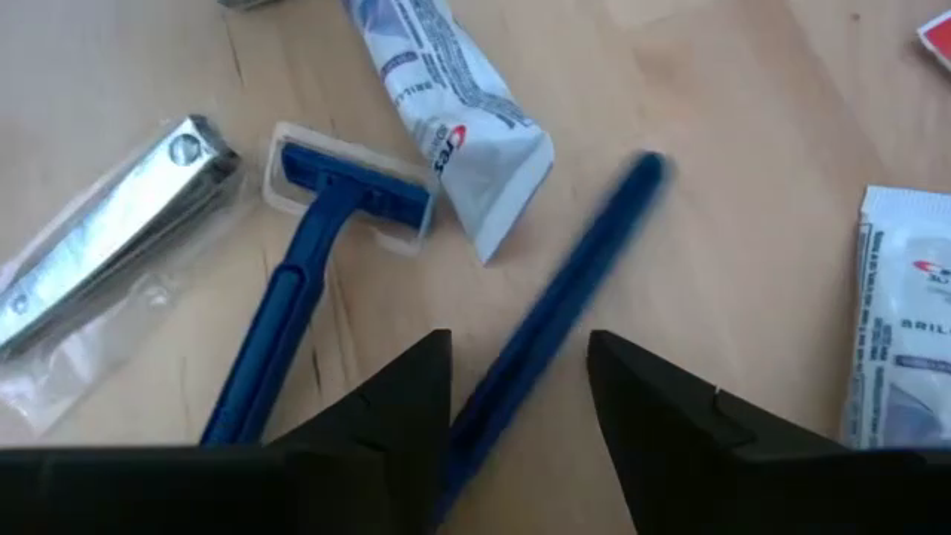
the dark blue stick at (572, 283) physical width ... 0.010 metres
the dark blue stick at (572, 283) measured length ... 0.094 metres
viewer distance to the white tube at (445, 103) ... 0.106 metres
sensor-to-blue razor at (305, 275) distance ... 0.105 metres
